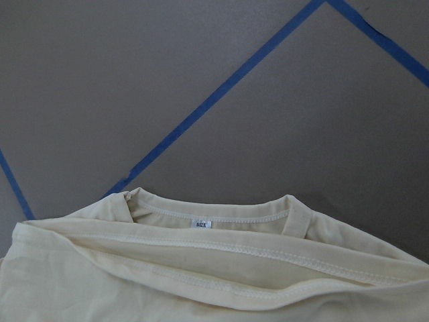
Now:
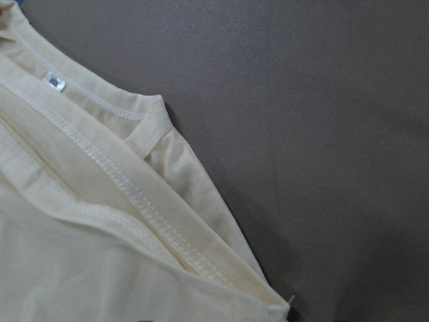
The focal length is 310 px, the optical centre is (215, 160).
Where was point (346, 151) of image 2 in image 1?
out of view
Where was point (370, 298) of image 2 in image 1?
out of view
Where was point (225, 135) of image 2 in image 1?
out of view
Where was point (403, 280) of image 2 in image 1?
out of view
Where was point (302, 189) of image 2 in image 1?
out of view
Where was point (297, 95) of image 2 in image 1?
out of view
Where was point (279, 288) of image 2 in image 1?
out of view
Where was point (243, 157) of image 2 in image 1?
out of view
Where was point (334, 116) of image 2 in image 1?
out of view
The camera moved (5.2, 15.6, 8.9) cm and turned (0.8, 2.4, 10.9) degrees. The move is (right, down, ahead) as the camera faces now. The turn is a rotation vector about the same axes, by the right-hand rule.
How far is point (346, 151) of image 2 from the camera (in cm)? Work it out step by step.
Same point in image 1: out of view, so can't triangulate
Estimated depth ≈ 14.8 cm
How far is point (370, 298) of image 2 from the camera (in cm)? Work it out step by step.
Same point in image 1: out of view, so can't triangulate
Estimated depth ≈ 14.0 cm
